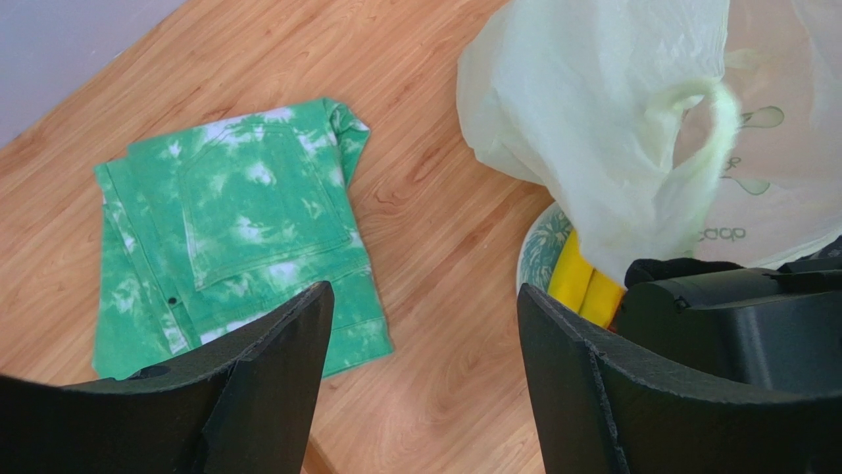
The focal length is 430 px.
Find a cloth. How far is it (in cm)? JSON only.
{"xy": [248, 216], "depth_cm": 43.2}
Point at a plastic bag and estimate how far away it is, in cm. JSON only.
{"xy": [612, 110], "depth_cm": 31.2}
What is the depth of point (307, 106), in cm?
44.6
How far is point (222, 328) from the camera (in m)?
0.412
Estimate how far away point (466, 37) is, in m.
0.499
